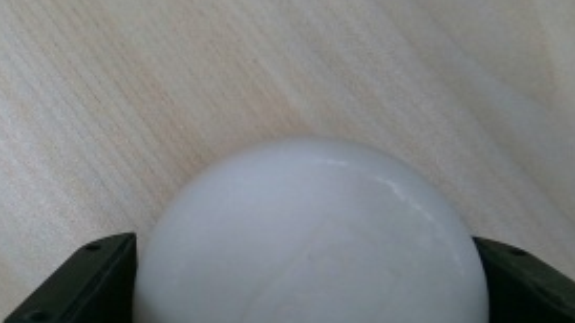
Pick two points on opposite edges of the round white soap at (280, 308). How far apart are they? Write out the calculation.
True span: about 5.8 cm
Opposite edges: (135, 308), (485, 308)
Span in pixels = 485 - 135 = 350 px
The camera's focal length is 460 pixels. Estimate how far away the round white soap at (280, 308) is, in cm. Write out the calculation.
Depth = focal length * true span / span in pixels = 460 * 5.8 / 350 = 7.6 cm
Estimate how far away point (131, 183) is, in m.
0.113
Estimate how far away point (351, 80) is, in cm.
11.2
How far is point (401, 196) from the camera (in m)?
0.072
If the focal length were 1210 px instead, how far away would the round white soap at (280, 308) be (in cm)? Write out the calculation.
Depth = focal length * true span / span in pixels = 1210 * 5.8 / 350 = 20.1 cm
